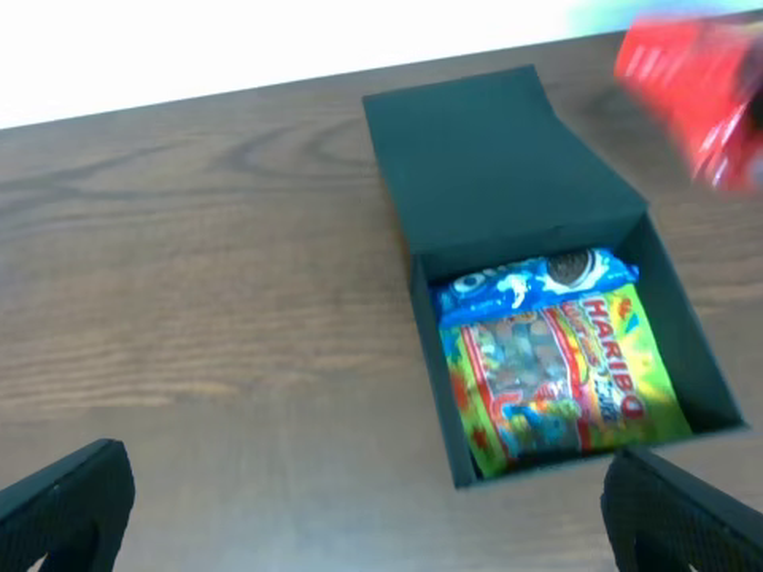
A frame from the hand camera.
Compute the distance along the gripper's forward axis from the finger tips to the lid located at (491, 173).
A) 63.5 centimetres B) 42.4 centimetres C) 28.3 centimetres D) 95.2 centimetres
B
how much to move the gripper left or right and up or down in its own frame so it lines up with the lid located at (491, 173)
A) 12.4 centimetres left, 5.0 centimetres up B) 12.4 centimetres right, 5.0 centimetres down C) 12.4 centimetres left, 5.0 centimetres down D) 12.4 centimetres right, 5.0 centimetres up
B
